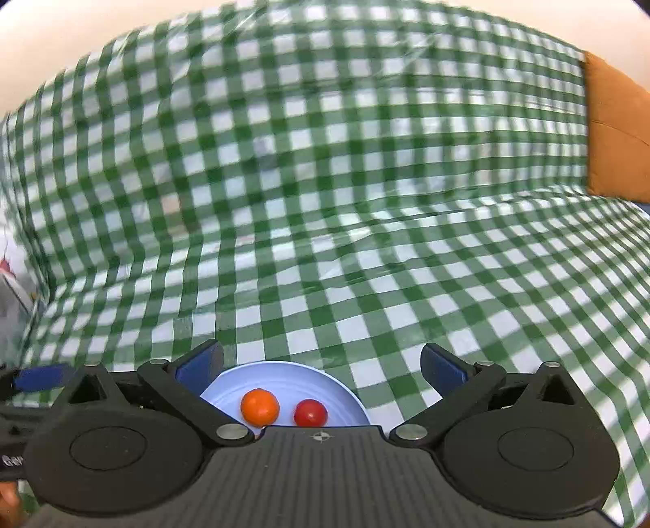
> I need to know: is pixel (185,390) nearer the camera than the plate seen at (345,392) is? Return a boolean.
True
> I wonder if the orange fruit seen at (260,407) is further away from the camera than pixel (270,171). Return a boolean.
False
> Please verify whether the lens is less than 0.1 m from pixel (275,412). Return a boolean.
False
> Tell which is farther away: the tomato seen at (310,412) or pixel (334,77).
pixel (334,77)
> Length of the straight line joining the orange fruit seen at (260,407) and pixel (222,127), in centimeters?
37.6
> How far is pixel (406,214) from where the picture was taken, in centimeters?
48.3
